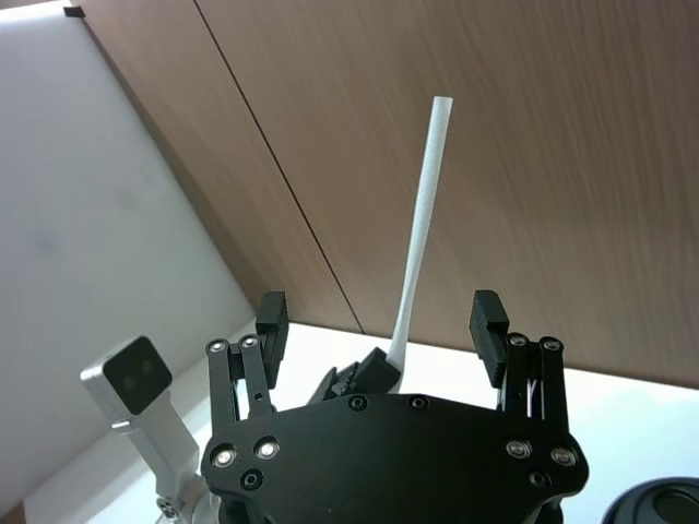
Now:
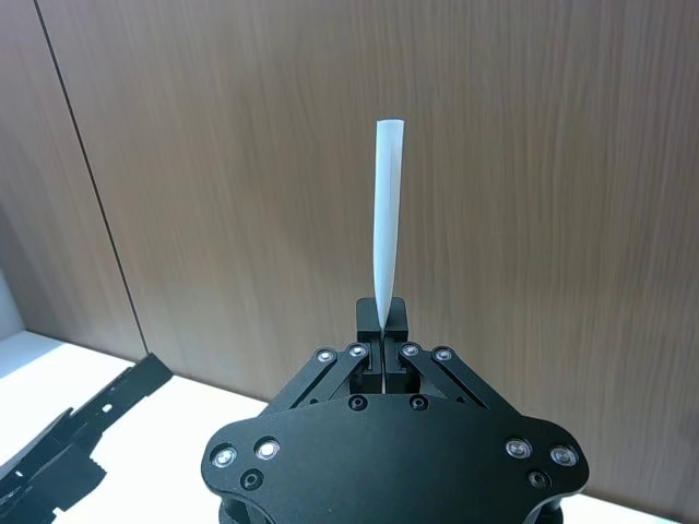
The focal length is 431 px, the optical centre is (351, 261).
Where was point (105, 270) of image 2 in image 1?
[310, 256]
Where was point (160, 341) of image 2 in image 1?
[368, 312]
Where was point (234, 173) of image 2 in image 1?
[412, 138]
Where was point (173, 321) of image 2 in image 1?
[377, 291]
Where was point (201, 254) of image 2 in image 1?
[393, 224]
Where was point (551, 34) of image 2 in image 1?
out of view
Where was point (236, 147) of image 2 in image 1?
[410, 112]
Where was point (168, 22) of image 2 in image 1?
[323, 13]
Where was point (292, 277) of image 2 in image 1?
[490, 228]
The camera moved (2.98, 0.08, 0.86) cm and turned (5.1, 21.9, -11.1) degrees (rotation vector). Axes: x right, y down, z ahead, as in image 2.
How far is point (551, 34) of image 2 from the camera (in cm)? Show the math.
In image 1: out of view, so can't triangulate
Depth by eye ≈ 26.5 cm
